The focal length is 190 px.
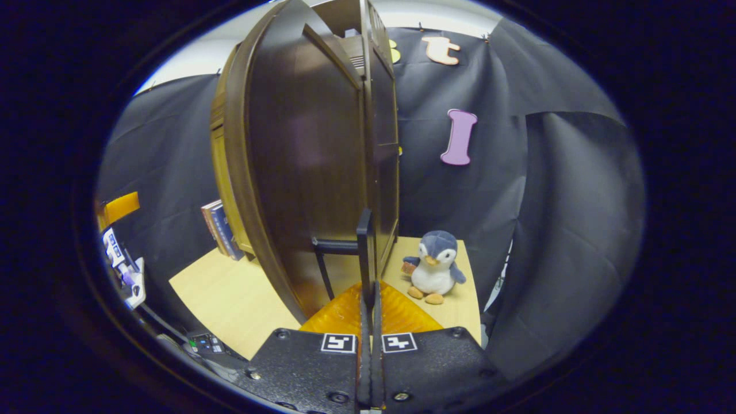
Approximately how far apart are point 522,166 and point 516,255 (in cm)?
49.5

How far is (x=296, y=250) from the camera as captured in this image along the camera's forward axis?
11.9 cm

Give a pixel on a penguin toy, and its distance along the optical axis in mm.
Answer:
[434, 267], 434 mm

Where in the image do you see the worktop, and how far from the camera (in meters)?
(230, 299), 0.430 meters

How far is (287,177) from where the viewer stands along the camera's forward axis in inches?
4.32

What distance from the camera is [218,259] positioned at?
2.134 feet

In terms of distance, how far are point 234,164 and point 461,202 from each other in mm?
910

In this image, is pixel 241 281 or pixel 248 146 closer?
pixel 248 146

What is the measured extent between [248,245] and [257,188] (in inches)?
25.90

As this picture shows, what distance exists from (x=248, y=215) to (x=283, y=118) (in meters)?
0.072

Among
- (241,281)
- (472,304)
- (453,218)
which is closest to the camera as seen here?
(472,304)

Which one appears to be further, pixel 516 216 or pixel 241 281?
pixel 516 216

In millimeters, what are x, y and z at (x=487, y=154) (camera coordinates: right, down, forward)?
(559, -306, 696)

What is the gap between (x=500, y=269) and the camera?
0.833m

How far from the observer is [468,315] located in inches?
14.54

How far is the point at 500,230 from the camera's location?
783 millimetres

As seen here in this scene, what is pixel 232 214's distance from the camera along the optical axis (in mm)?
527

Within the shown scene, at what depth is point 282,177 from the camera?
104 mm

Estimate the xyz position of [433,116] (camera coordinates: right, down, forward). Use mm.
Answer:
(295, -493, 698)
